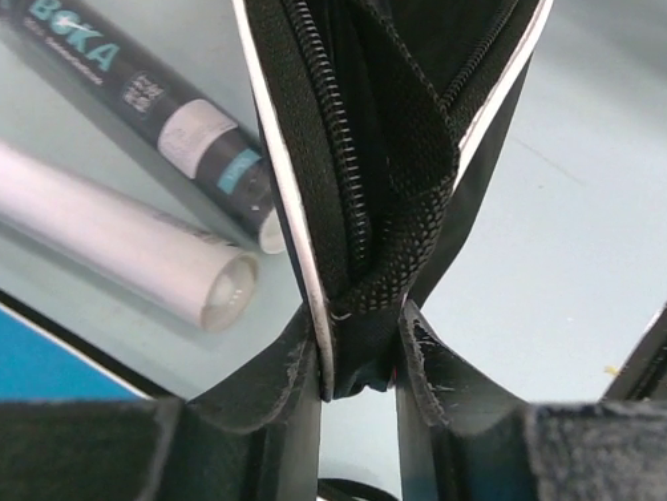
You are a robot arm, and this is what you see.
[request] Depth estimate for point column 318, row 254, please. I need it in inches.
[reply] around 4.2 inches
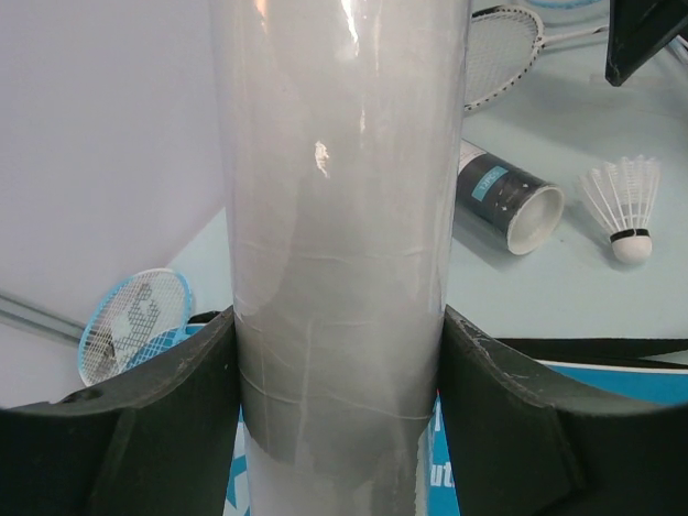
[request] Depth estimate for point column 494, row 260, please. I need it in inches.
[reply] around 16.2 inches
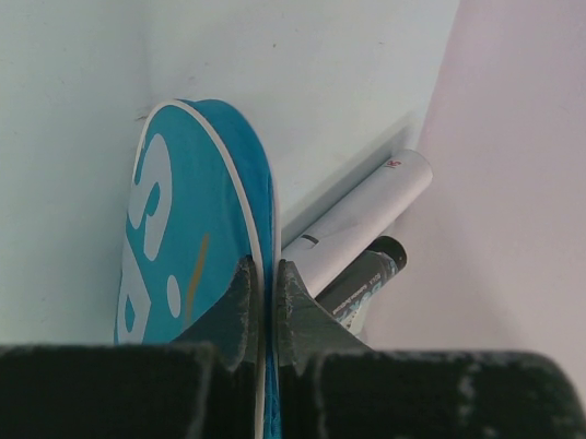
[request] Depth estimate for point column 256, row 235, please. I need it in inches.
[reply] around 5.7 inches
